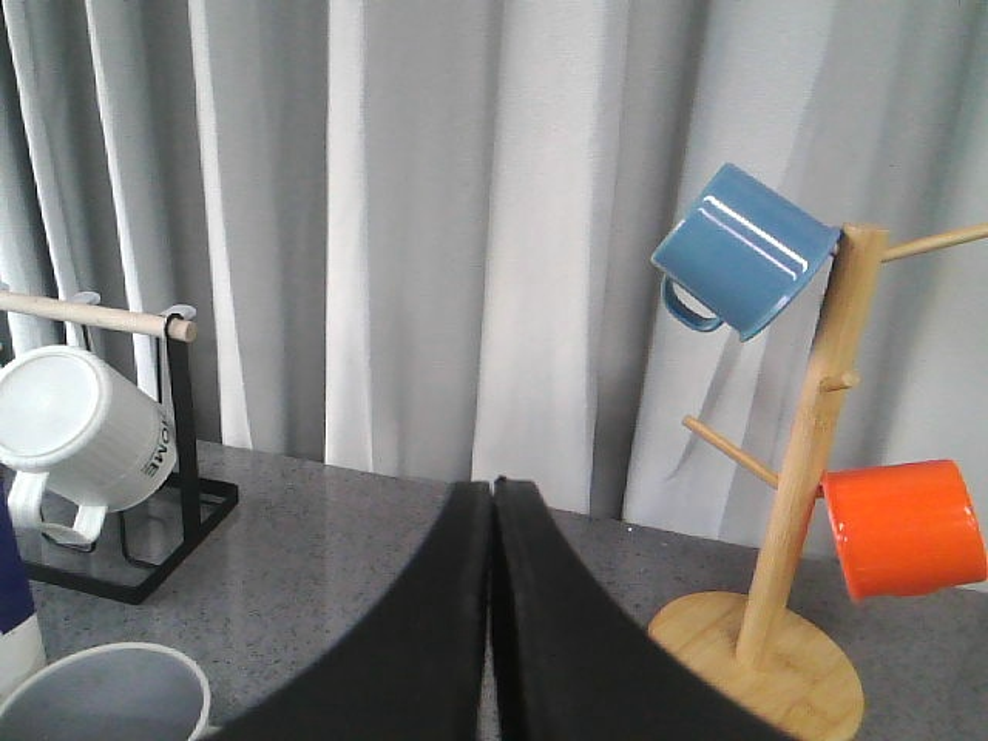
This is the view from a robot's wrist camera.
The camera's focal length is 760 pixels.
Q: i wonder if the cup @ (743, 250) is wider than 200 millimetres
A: no
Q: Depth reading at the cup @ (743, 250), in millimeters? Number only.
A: 372
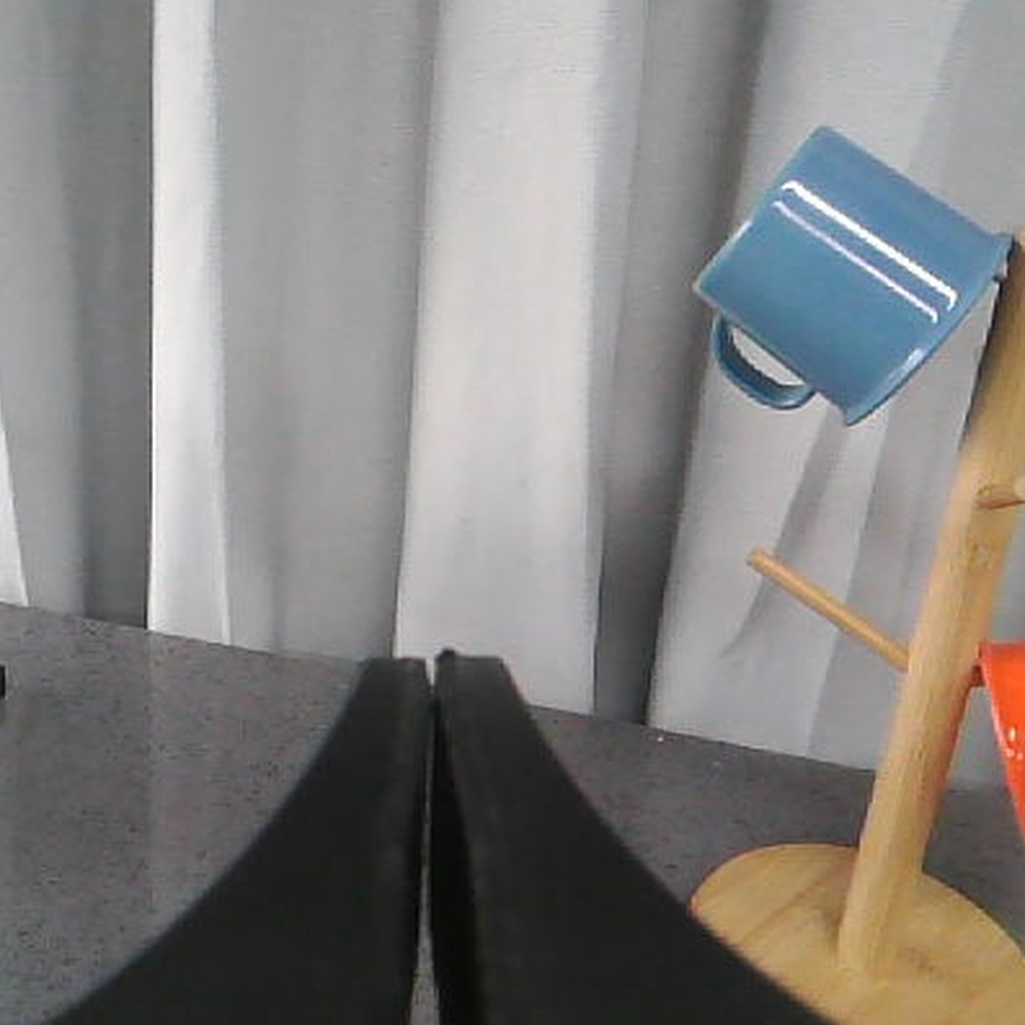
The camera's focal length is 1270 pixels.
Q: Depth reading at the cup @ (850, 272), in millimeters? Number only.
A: 372
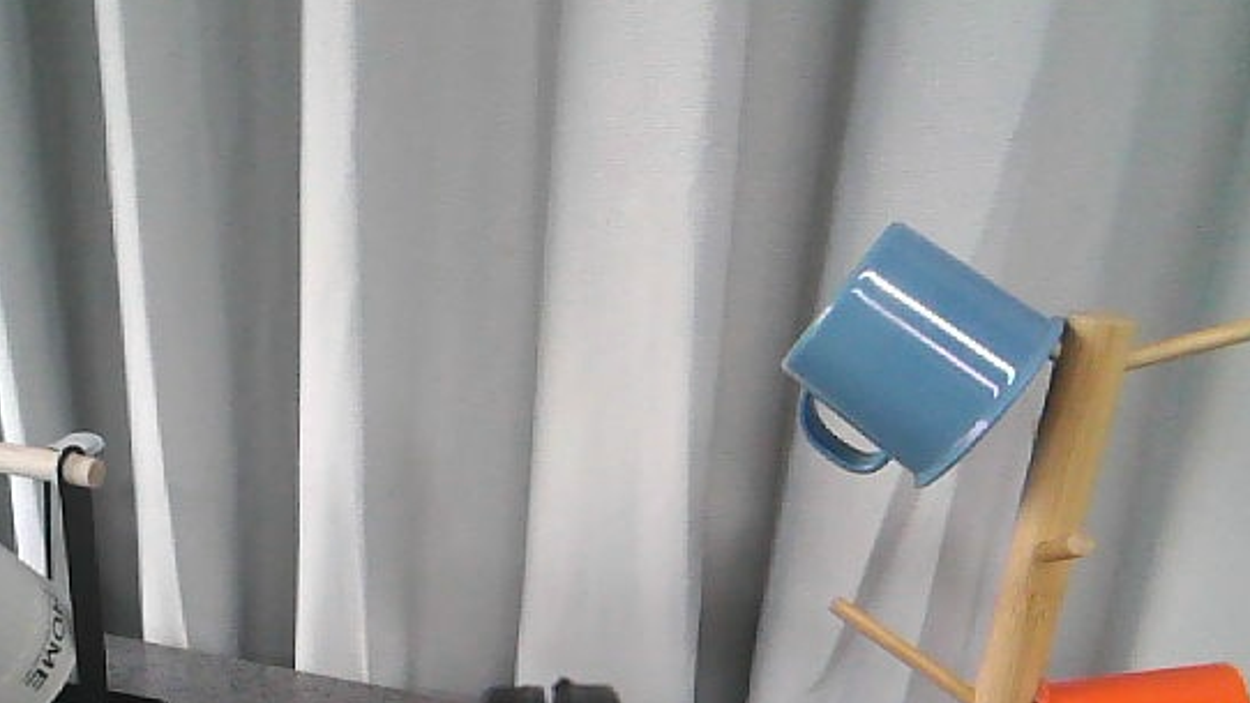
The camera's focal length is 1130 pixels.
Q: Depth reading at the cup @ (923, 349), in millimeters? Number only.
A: 373
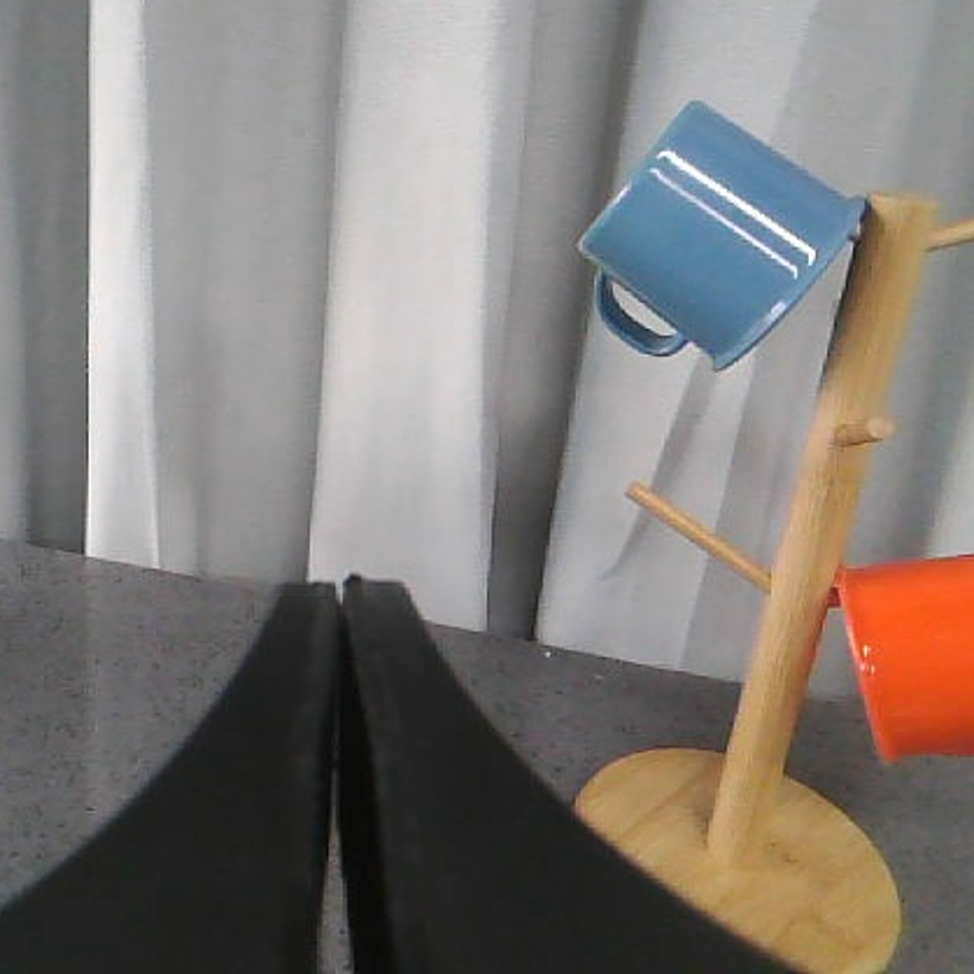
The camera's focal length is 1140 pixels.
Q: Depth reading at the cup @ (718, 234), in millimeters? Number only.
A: 372
